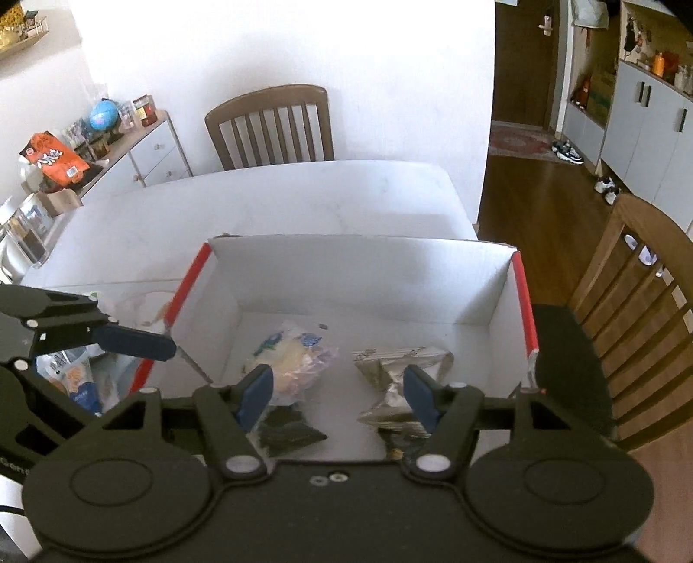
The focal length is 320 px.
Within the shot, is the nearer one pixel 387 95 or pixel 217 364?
pixel 217 364

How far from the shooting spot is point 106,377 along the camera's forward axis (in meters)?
0.33

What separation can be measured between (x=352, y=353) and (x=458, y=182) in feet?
3.86

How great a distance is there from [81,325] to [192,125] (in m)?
1.30

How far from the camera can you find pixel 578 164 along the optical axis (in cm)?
187.2

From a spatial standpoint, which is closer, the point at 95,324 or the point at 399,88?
the point at 95,324

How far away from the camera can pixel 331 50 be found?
0.87 m

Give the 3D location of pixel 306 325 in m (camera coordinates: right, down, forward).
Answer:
(-0.036, 0.030, 0.338)

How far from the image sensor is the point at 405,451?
218 millimetres

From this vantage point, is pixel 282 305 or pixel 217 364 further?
pixel 282 305

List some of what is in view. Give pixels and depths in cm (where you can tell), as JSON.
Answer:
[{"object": "red-edged white cardboard box", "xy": [364, 277], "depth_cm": 28.9}, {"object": "crinkled foil pouch", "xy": [401, 368]}, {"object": "globe", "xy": [103, 114], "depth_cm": 91.4}]

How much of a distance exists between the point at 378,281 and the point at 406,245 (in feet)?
0.16

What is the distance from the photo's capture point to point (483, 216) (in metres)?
1.58

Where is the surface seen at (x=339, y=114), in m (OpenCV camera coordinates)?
(-0.002, -0.679, 1.067)

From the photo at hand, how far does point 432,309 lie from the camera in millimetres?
305

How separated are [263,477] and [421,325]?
28.5 cm

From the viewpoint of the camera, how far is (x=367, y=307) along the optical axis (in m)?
0.32

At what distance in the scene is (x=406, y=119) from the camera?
1057mm
